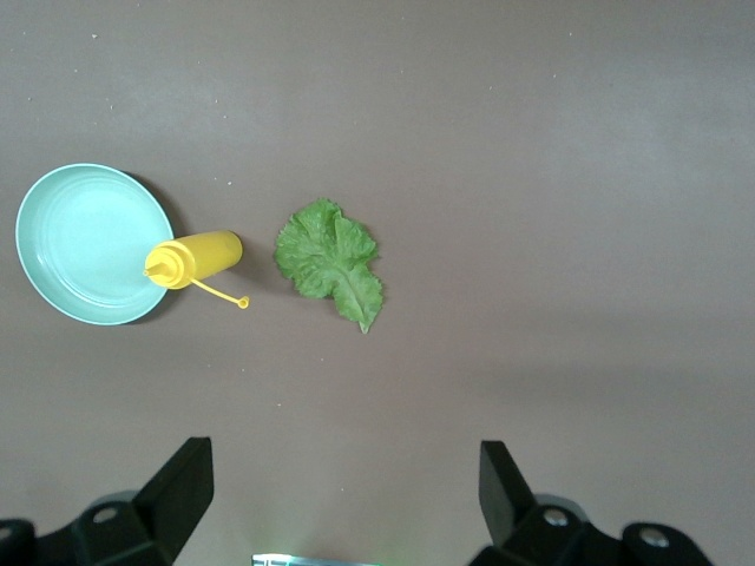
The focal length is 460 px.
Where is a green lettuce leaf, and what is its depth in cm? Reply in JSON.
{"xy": [326, 250], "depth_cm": 55.5}
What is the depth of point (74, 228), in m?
0.571
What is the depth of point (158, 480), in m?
0.121
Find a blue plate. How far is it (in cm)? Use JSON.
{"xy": [90, 224], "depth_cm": 56.9}
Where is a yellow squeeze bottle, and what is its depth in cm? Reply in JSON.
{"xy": [179, 262], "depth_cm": 42.6}
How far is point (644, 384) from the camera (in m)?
0.580
